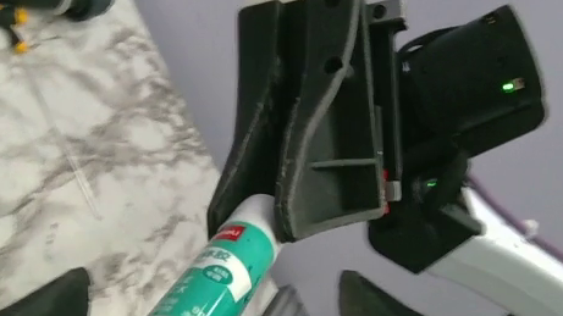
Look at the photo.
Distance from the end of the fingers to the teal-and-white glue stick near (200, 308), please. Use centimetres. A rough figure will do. 4
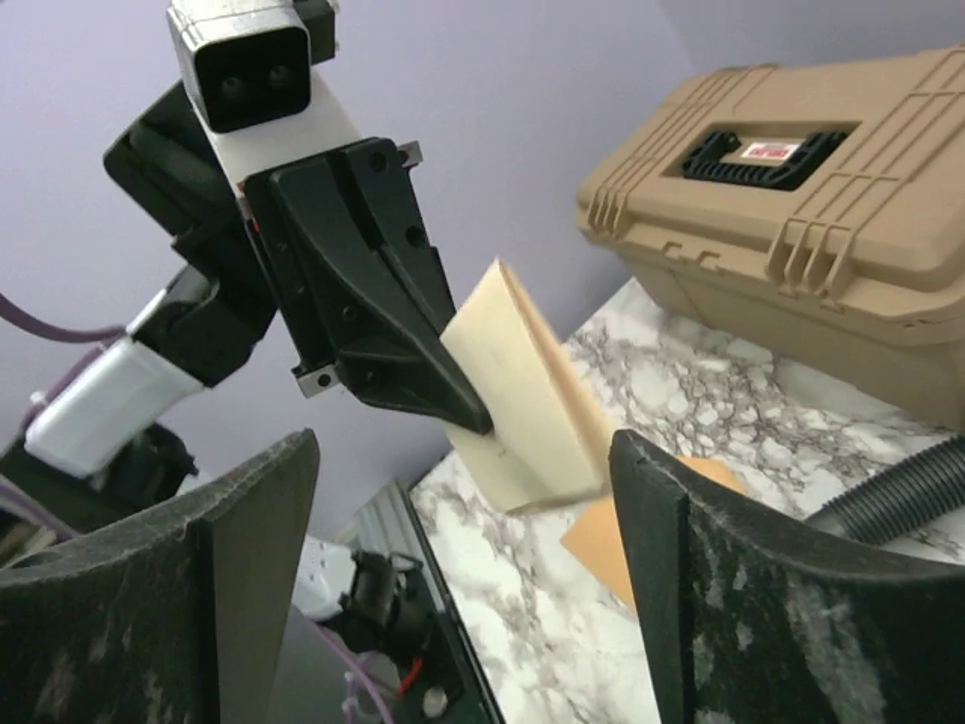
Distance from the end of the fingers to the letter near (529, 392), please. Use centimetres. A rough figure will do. 3
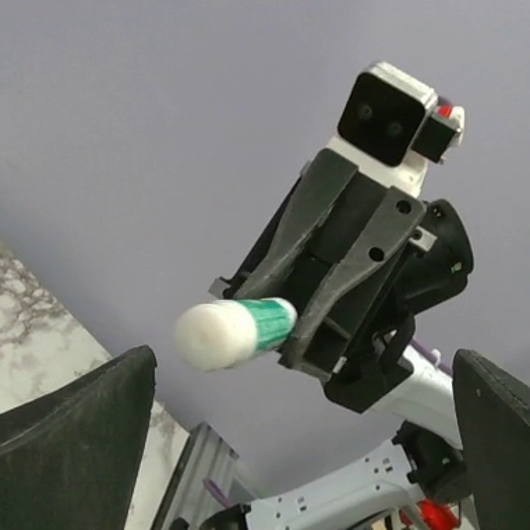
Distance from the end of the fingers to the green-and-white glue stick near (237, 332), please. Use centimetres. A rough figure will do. 2
